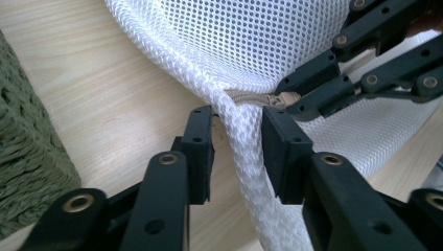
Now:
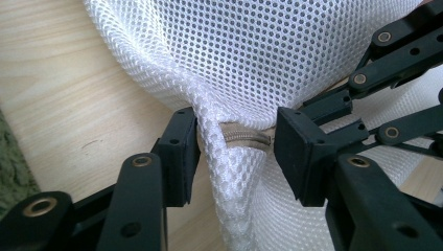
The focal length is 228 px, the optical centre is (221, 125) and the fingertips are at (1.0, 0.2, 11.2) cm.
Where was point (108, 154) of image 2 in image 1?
[125, 129]
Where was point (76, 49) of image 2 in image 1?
[96, 46]
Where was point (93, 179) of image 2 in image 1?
[113, 149]
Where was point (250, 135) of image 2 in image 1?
[250, 95]
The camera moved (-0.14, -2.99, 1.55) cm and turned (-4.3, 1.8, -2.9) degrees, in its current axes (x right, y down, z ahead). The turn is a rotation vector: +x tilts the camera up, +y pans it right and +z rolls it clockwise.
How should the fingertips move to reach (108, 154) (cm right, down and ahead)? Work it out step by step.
Same point in image 1: (125, 129)
Lens distortion: small
Without the rotation = (125, 129) rotated by (4.3, -1.8, 2.9) degrees = (117, 107)
Shift in y = 107 - 154 = -47 px
Pixels from centre = 107 - 125 = -18 px
Depth = (focal length · move down - pixels from centre · move ahead) / shift = (228 · (-2.99) - (-18) · 1.55) / (-47) = (-681.72 - (-27.9)) / (-47) = -653.82 / (-47) = 13.9 cm
Right of the camera = (x - centre x) · depth / focal length = (108 - 221) · 13.9 / 228 = -6.9 cm
Down from the camera = (y - centre y) · depth / focal length = (154 - 125) · 13.9 / 228 = 1.8 cm
Offset = (right, down, depth) - fingertips = (-6.9, 1.8, 13.9) - (1.0, 0.2, 11.2) = (-7.9, 1.6, 2.7) cm
Is that point where the fingertips would close? no
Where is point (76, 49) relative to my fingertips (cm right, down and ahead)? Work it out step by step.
Same point in image 1: (96, 46)
Lens distortion: small
Without the rotation = (96, 46) rotated by (4.3, -1.8, 2.9) degrees = (87, 18)
Shift in y = 18 - 49 = -31 px
Pixels from centre = 18 - 125 = -107 px
Depth = (focal length · move down - pixels from centre · move ahead) / shift = (228 · (-2.99) - (-107) · 1.55) / (-31) = (-681.72 - (-165.85)) / (-31) = -515.87 / (-31) = 16.6 cm
Right of the camera ≈ -10.7 cm
Down from the camera ≈ -5.6 cm
Offset = (right, down, depth) - fingertips = (-10.7, -5.6, 16.6) - (1.0, 0.2, 11.2) = (-11.7, -5.8, 5.4) cm
Is that point where the fingertips would close? no
